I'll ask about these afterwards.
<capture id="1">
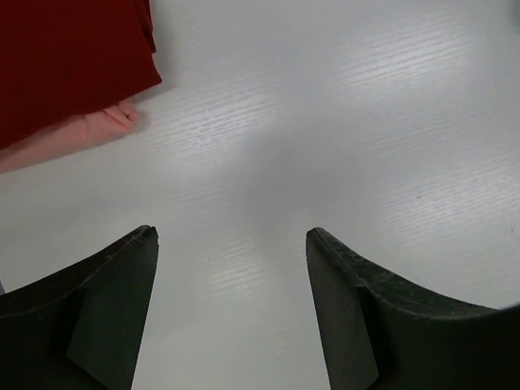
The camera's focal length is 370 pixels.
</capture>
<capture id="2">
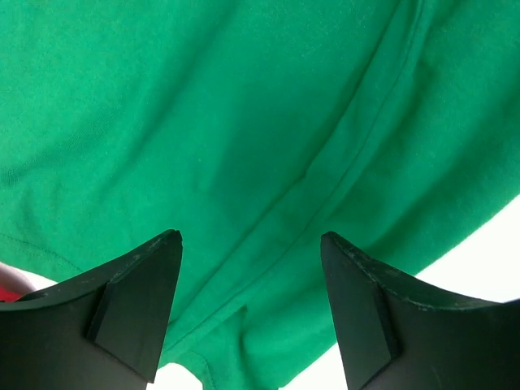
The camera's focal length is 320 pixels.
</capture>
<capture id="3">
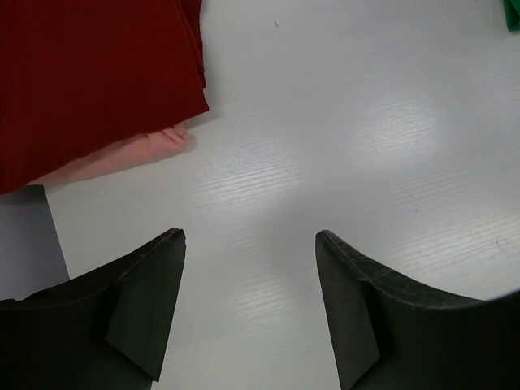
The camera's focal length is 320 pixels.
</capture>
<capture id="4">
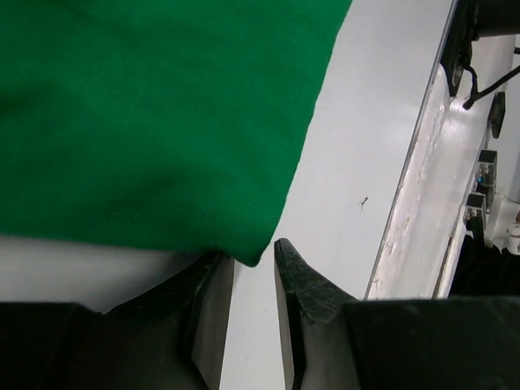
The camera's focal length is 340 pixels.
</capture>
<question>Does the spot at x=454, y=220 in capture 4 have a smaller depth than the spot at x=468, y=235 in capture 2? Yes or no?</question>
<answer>No</answer>
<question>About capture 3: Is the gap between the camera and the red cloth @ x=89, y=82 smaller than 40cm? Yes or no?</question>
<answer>Yes</answer>
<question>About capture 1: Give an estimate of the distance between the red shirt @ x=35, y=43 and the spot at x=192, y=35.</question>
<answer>11.1cm</answer>
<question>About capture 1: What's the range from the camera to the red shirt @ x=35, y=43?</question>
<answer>22.7cm</answer>
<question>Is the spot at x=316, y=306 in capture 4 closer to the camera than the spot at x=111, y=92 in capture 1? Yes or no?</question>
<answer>Yes</answer>
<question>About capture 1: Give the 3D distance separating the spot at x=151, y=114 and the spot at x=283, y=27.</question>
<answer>12.3cm</answer>
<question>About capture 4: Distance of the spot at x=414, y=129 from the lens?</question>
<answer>34.9cm</answer>
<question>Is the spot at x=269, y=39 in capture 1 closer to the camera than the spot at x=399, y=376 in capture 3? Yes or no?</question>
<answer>No</answer>
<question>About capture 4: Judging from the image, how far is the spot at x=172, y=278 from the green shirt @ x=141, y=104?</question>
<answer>5.3cm</answer>
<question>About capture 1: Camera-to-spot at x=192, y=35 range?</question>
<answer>28.5cm</answer>
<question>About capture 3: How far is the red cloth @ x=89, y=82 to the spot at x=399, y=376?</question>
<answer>29.2cm</answer>
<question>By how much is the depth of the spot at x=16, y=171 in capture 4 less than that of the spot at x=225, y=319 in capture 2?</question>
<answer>12.9cm</answer>
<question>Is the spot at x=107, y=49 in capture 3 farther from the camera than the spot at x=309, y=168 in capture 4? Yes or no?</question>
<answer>Yes</answer>
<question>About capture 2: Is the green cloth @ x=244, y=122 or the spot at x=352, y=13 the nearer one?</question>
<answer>The spot at x=352, y=13</answer>
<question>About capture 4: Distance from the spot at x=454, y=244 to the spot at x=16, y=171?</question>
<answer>82.1cm</answer>
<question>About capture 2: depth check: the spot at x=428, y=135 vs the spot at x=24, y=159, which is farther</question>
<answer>The spot at x=24, y=159</answer>
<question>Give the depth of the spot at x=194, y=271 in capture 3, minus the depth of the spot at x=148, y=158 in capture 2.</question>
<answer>14.7cm</answer>
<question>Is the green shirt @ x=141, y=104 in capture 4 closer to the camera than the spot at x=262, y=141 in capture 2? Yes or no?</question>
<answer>Yes</answer>
